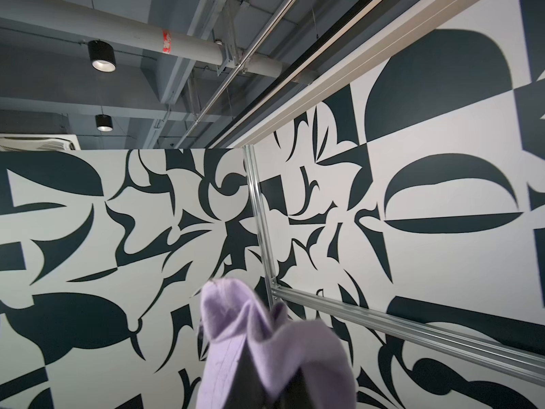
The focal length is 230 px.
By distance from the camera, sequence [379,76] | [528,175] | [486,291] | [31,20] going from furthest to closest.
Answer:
[31,20] > [379,76] > [486,291] > [528,175]

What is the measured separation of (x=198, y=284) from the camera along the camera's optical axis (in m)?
0.75

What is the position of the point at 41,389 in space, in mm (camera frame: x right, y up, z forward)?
(-532, -400, 540)

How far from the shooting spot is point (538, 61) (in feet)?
0.97

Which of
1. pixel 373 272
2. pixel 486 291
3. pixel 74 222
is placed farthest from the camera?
pixel 74 222

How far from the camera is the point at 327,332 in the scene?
0.298 feet

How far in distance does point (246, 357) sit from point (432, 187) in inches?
18.50

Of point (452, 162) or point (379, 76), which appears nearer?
point (452, 162)

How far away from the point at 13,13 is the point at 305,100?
1983mm

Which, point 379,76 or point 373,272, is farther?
point 373,272

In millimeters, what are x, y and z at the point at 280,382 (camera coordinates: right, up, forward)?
(2, -50, 67)

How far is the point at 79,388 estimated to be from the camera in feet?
1.89

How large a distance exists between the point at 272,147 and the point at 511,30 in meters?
0.58

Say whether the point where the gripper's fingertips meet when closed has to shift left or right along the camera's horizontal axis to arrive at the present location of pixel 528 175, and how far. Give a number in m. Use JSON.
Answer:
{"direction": "right", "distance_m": 0.370}

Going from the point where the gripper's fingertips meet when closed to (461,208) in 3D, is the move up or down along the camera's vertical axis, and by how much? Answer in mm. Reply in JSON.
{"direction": "up", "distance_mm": 45}

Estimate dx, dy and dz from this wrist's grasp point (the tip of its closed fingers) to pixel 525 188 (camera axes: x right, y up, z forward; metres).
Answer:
(0.370, 0.073, 0.229)

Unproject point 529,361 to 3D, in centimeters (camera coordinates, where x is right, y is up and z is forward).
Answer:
(39.1, -22.2, 33.1)

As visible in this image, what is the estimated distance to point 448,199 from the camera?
0.40m

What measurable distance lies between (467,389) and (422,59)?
59.0 centimetres

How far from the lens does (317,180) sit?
64.6 centimetres

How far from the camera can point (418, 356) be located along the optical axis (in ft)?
1.62

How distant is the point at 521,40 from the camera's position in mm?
305

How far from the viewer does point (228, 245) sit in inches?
32.29

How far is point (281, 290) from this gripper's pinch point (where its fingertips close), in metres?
0.79

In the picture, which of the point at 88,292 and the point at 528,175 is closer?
the point at 528,175

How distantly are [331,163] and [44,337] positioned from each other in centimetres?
79.2

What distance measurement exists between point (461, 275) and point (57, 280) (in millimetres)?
882
